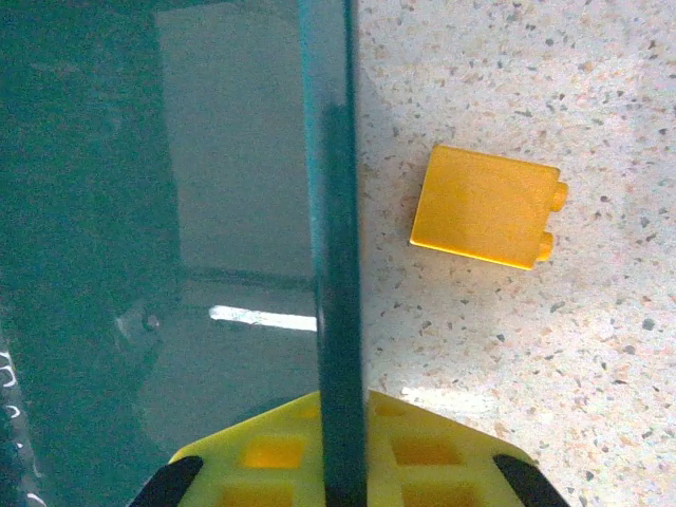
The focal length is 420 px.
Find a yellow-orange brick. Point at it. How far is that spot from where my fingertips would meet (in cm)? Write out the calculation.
Where the fingertips would meet: pixel (345, 411), depth ~ 9.3 cm
Yellow-orange brick: pixel (486, 206), depth ~ 12.6 cm
Forward = object depth - fingertip depth = 12.6 - 9.3 = 3.3 cm
Right of the fingertips ~ 4.3 cm
Down from the fingertips ~ -5.0 cm
Straight-line distance = sqrt(forward**2 + right**2 + down**2) = sqrt(3.3**2 + 4.3**2 + (-5.0)**2) = 7.4 cm
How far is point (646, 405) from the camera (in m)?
0.138
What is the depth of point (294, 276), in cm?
15.0
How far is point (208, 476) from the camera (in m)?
0.058
